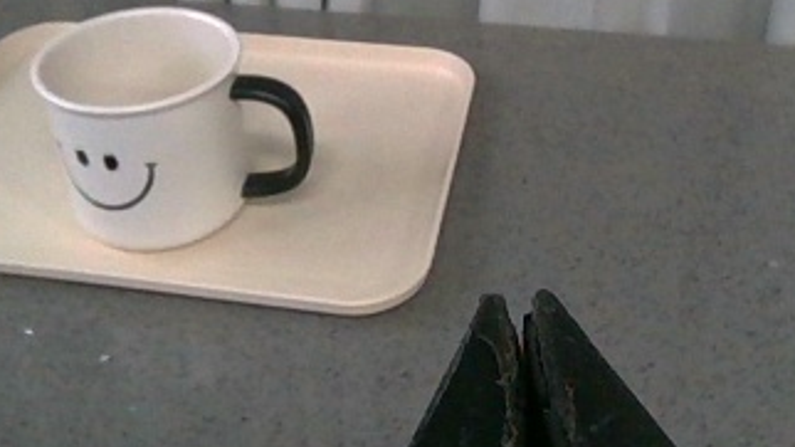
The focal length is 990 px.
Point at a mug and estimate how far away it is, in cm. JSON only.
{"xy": [139, 183], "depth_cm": 43.9}
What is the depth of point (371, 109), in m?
0.58
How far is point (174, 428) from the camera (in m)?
0.39
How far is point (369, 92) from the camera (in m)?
0.60
